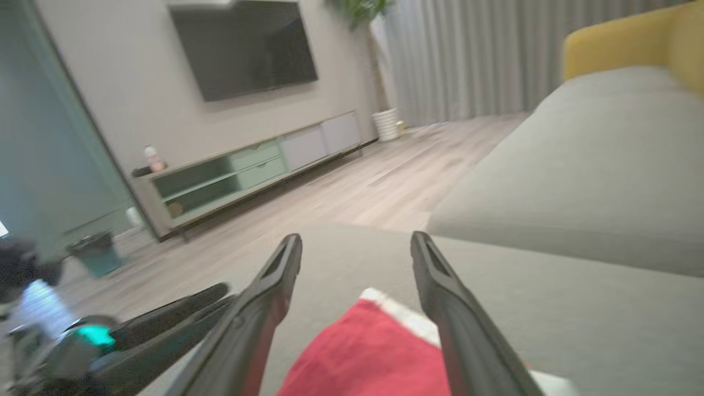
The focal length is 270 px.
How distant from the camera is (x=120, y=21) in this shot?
1.682 m

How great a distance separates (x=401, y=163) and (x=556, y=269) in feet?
6.980

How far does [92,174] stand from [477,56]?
3883mm

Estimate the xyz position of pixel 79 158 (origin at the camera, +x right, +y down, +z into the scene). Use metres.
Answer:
(-1.878, -0.423, 1.785)

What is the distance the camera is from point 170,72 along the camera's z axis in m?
1.927

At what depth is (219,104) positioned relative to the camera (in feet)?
7.197

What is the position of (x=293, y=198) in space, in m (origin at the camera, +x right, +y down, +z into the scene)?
(-0.481, -0.178, 2.205)

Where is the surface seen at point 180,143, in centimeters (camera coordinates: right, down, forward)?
(-130.2, -58.1, 202.2)

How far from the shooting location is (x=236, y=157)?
2041 millimetres

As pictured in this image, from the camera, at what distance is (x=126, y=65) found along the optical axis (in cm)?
173.8

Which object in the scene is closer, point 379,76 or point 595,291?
point 595,291

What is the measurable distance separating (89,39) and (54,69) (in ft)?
0.919

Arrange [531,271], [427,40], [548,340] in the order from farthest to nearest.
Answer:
[427,40] > [531,271] > [548,340]

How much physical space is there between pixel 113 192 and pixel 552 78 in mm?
4121

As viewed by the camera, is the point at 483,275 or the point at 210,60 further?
the point at 210,60

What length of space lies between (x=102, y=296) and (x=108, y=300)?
0.373 feet

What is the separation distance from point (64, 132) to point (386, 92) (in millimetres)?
3310

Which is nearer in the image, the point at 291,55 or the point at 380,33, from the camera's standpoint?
the point at 291,55

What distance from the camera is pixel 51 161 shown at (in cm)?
169.2

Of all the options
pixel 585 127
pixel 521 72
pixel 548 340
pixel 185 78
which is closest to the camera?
pixel 548 340

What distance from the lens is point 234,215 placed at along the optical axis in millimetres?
2203

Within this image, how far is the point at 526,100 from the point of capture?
3.010m

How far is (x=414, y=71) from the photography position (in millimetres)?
3679
